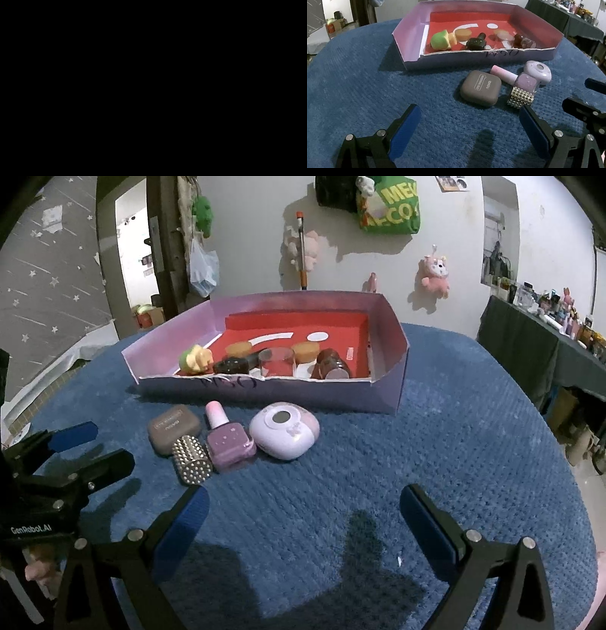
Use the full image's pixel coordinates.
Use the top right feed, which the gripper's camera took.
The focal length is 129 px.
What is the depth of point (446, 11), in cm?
34.5
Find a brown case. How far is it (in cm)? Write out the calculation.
Location: (480, 88)
Opposite edges: (462, 83), (498, 93)
Size in the image = √((498 − 462)² + (93 − 83)²) = 37 px
Real size ≈ 4.7 cm
Depth = focal length × real size / size in the image = 129 × 4.7 / 37 = 16.4 cm
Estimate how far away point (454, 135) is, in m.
0.126
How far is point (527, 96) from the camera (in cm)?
14.7
